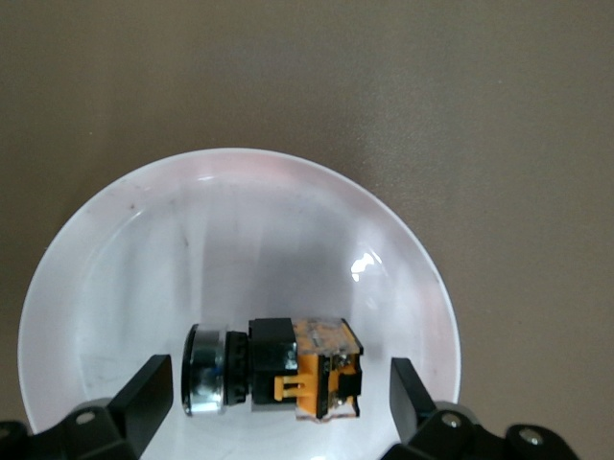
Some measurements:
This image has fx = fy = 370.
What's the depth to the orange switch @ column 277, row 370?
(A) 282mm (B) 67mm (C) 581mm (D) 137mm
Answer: D
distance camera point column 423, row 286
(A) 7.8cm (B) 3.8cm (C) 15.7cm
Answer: C
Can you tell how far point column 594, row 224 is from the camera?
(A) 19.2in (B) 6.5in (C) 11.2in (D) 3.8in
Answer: B
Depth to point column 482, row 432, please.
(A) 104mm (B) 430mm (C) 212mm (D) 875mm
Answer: A
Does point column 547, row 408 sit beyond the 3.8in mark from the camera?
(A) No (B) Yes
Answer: B
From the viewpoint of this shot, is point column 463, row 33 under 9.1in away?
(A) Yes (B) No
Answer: A
